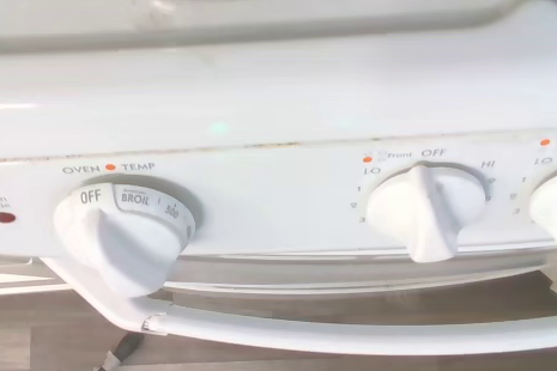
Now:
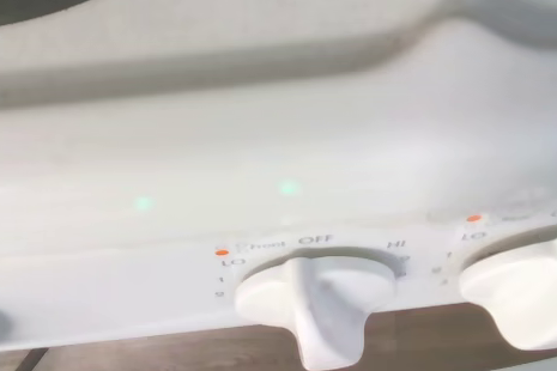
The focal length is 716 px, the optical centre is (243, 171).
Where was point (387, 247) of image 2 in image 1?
[481, 166]
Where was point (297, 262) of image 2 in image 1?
[419, 168]
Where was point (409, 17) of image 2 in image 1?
[505, 0]
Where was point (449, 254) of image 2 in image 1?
[524, 179]
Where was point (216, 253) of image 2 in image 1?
[363, 159]
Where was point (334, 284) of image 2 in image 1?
[444, 187]
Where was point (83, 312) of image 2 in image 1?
[255, 213]
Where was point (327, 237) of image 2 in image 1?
[441, 151]
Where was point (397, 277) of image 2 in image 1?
[483, 199]
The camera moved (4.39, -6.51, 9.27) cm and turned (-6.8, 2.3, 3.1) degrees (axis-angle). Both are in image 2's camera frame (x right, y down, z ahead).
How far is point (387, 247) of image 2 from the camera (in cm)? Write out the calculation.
Match in image 1: (481, 166)
Lens distortion: small
Corrected for the turn = (481, 166) rotated by (6.8, -2.3, -3.1) degrees = (449, 69)
Shift in y = 69 - 247 = -178 px
Pixels from centre = 69 - 171 = -102 px
Depth = (focal length * move down - pixels from centre * move ahead) / shift = (716 * (-6.51) - (-102) * 9.27) / (-178) = (-4661.16 - (-945.54)) / (-178) = -3715.62 / (-178) = 20.9 cm
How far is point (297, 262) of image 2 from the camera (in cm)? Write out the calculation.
Match in image 1: (419, 168)
Lens distortion: small
Corrected for the turn = (419, 168) rotated by (6.8, -2.3, -3.1) degrees = (387, 74)
Shift in y = 74 - 262 = -188 px
Pixels from centre = 74 - 171 = -97 px
Depth = (focal length * move down - pixels from centre * move ahead) / shift = (716 * (-6.51) - (-97) * 9.27) / (-188) = (-4661.16 - (-899.19)) / (-188) = -3761.97 / (-188) = 20.0 cm
